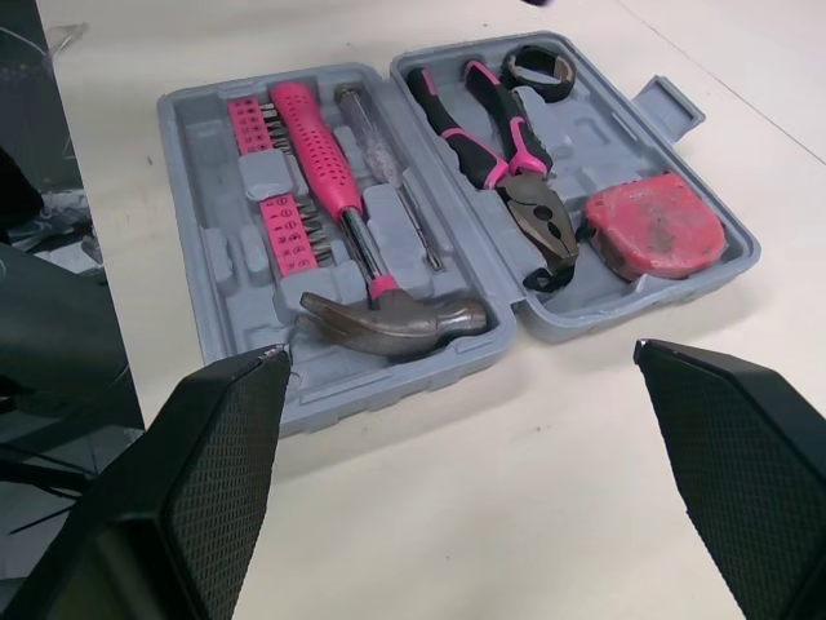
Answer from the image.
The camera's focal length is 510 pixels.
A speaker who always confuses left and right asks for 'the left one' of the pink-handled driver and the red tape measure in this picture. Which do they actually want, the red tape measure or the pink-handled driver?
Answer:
the red tape measure
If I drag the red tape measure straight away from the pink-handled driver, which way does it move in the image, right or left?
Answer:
right
